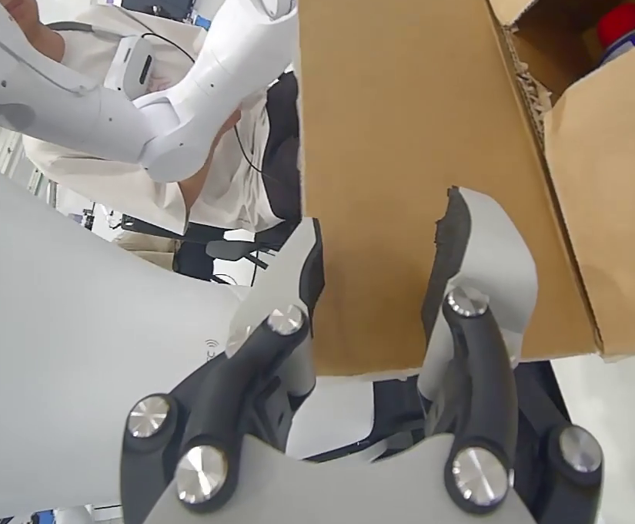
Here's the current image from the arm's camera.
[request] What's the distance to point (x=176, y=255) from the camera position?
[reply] The range from the camera to point (x=176, y=255) is 189.0 centimeters.
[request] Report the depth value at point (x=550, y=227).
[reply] Point (x=550, y=227) sits 16.1 centimeters from the camera.
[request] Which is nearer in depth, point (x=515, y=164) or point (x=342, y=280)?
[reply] Of point (x=515, y=164) and point (x=342, y=280), the one in front from the camera's view is point (x=342, y=280).
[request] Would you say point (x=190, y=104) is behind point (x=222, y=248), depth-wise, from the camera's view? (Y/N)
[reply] N.
